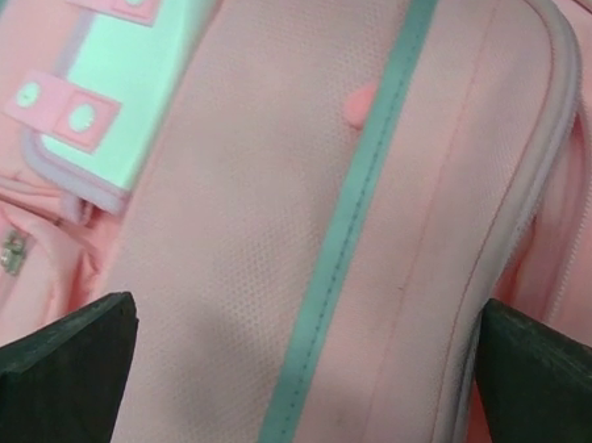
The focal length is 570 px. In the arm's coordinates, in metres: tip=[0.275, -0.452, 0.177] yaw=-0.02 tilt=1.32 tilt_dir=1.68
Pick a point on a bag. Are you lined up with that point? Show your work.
Bag: pixel (316, 132)
Going straight down, the gripper lands at: (327, 324)
Offset right in the picture: about -0.001 m
Offset up in the picture: about 0.063 m
Picture right, in the arm's axes = (cos(yaw), sin(yaw)) = (cos(-0.02), sin(-0.02)) = (1.000, -0.020)
Picture up, in the arm's axes = (-sin(yaw), cos(yaw)) = (0.020, 1.000)
Move = offset right * picture right + offset up * picture up = -0.001 * (1.000, -0.020) + 0.063 * (0.020, 1.000) = (0.000, 0.063) m
Target = tip + move = (0.275, -0.452) + (0.000, 0.063) = (0.275, -0.389) m
Length of the move = sqrt(0.000^2 + 0.063^2) = 0.063 m
Lined up (within 0.02 m)? 0.063 >= 0.02, so no
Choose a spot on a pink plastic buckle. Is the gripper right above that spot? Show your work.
Pink plastic buckle: pixel (61, 109)
Going straight down, the gripper lands at: (327, 324)
Offset right in the picture: about -0.113 m
Offset up in the picture: about 0.102 m
Picture right, in the arm's axes = (cos(yaw), sin(yaw)) = (cos(-0.02), sin(-0.02)) = (1.000, -0.020)
Picture up, in the arm's axes = (-sin(yaw), cos(yaw)) = (0.020, 1.000)
Move = offset right * picture right + offset up * picture up = -0.113 * (1.000, -0.020) + 0.102 * (0.020, 1.000) = (-0.111, 0.104) m
Target = tip + move = (0.275, -0.452) + (-0.111, 0.104) = (0.164, -0.348) m
Length of the move = sqrt((-0.111)^2 + 0.104^2) = 0.152 m
Lined up (within 0.02 m)? 0.152 >= 0.02, so no
